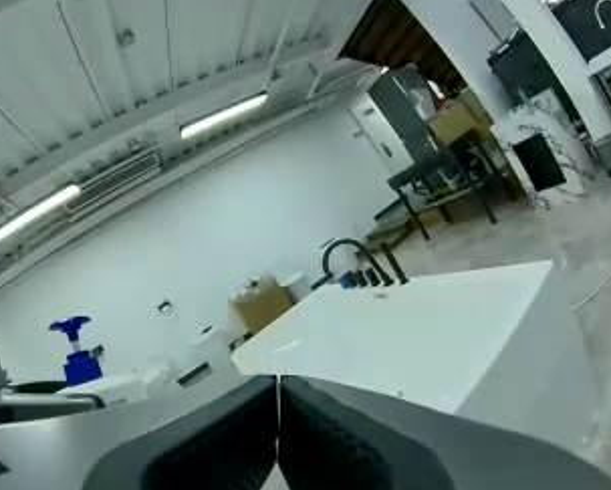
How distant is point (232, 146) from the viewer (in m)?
4.357

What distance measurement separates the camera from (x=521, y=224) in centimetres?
231.2

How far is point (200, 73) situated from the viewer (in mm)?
2889

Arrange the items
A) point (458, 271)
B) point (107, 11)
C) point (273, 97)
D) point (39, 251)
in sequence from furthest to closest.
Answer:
point (273, 97) > point (39, 251) > point (458, 271) > point (107, 11)

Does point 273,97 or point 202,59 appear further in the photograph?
point 273,97

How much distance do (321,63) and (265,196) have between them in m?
2.147

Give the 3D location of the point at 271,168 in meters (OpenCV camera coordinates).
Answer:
(-0.543, -1.233, 4.765)

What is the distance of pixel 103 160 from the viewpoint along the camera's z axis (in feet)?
10.360

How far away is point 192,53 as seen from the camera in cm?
251.1

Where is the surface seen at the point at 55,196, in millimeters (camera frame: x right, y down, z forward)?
(-2564, -474, 2526)

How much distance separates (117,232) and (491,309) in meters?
4.495

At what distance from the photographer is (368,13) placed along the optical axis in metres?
3.362

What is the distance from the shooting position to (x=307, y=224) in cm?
483.0

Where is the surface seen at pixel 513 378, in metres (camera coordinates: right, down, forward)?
(0.458, 0.294, 0.586)

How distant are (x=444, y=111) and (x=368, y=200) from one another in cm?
240.1

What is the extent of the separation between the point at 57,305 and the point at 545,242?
5463 millimetres

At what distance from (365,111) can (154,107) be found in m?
3.747

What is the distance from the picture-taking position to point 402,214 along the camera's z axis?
189.85 inches

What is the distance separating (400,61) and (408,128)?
1393mm

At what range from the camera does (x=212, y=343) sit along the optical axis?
3720 mm

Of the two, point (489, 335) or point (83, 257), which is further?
point (83, 257)

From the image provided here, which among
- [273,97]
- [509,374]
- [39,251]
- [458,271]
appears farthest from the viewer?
[273,97]
